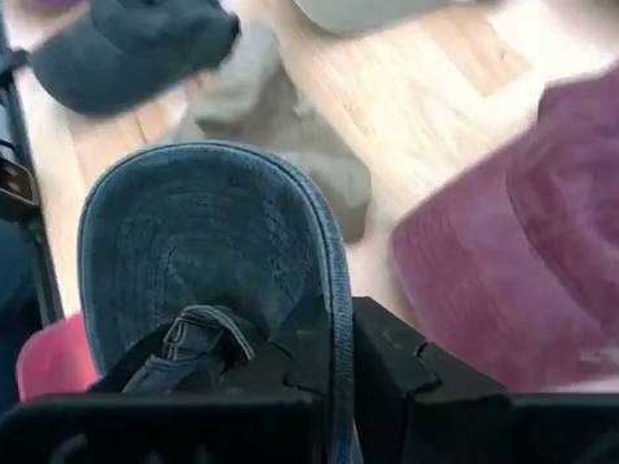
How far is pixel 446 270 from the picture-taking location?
253mm

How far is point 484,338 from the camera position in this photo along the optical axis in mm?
226

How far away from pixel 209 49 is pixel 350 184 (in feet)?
0.636

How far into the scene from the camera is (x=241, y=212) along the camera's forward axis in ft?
0.468

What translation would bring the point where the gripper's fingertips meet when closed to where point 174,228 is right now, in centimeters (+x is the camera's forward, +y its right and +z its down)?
(4.6, -5.7, -2.1)

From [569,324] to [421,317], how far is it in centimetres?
7.4

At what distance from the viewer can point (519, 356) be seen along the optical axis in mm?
220

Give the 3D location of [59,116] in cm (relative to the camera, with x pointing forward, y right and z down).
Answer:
(42.1, -25.4, -11.7)

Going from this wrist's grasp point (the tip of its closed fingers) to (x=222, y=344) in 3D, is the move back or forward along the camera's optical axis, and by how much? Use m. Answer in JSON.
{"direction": "forward", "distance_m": 0.040}

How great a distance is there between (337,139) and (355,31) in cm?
11.6

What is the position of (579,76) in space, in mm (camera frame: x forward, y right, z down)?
(331, 207, -119)

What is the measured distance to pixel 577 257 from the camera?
0.232 metres

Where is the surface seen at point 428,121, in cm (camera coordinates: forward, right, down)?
(33.9, 9.4, -8.7)

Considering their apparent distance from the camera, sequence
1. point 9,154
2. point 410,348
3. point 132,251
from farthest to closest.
1. point 9,154
2. point 132,251
3. point 410,348

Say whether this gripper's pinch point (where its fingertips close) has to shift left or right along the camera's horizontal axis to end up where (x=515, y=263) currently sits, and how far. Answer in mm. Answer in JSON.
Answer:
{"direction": "right", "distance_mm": 109}

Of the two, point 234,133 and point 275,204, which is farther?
point 234,133

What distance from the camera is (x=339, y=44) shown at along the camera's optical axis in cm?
39.0

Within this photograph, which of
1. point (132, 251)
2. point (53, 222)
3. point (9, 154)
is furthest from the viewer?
point (9, 154)

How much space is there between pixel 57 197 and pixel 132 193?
0.925 ft

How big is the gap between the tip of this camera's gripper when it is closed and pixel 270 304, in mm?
42

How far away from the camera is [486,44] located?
1.180 ft

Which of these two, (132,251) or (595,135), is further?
(595,135)

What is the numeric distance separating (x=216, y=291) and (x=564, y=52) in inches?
13.53

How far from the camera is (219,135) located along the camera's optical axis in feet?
1.063

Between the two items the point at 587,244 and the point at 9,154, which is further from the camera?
the point at 9,154

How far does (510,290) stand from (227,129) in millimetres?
223

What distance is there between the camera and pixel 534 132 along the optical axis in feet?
0.878
